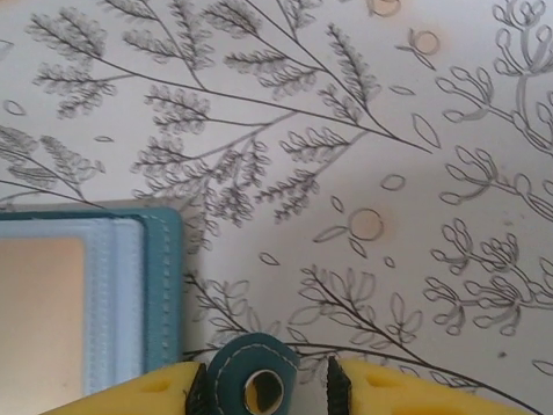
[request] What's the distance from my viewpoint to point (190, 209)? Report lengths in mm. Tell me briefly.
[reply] 125 millimeters from the camera.
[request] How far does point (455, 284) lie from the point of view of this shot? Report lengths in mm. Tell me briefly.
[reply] About 121 millimeters.
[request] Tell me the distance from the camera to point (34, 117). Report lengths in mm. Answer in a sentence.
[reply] The camera is 130 millimeters from point (34, 117).
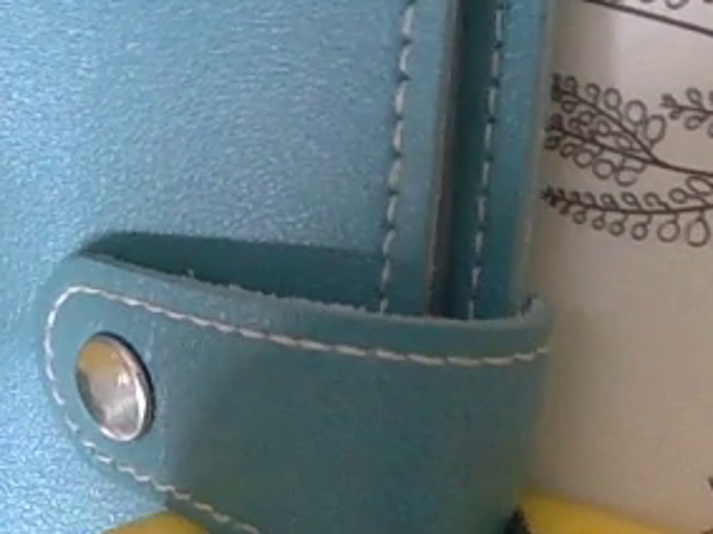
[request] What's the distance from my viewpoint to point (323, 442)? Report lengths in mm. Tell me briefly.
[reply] 79 millimeters from the camera.
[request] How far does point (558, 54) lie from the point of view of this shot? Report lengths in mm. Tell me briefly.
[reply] About 80 millimeters.
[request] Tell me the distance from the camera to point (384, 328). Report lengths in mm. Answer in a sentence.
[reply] The camera is 75 millimeters from point (384, 328).
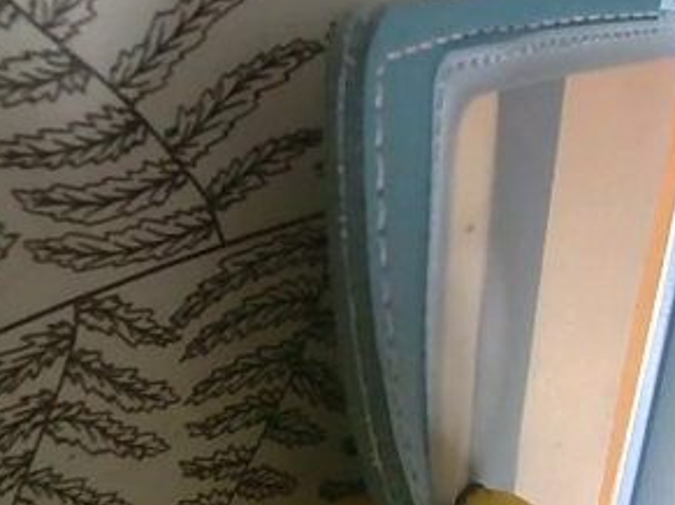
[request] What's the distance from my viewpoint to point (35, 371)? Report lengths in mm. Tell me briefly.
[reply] 71 millimeters from the camera.
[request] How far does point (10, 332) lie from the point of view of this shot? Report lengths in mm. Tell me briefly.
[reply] About 68 millimeters.
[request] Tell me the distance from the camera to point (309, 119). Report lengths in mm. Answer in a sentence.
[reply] The camera is 78 millimeters from point (309, 119).
